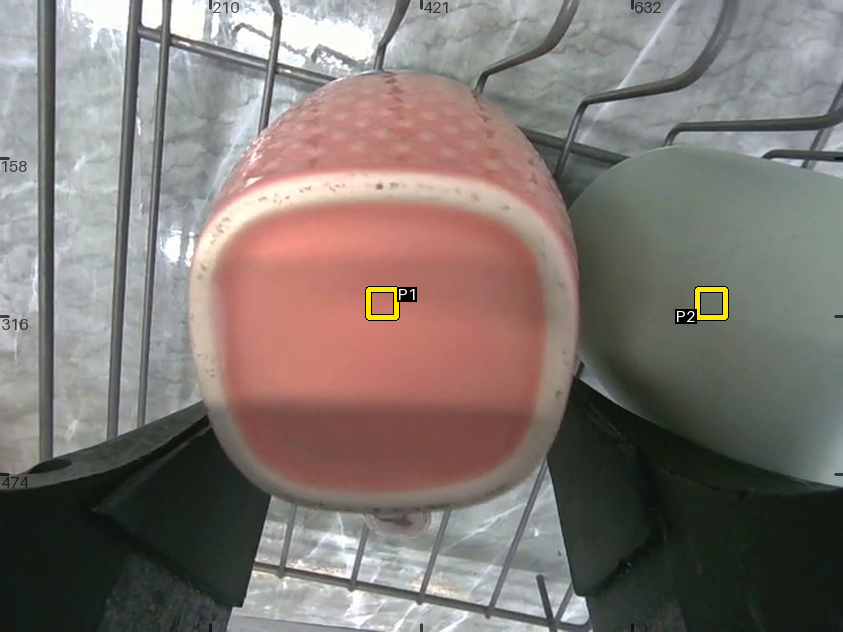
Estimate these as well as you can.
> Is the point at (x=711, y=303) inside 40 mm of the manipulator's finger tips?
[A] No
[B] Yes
[A] No
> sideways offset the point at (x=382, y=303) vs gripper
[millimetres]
left by 1 mm
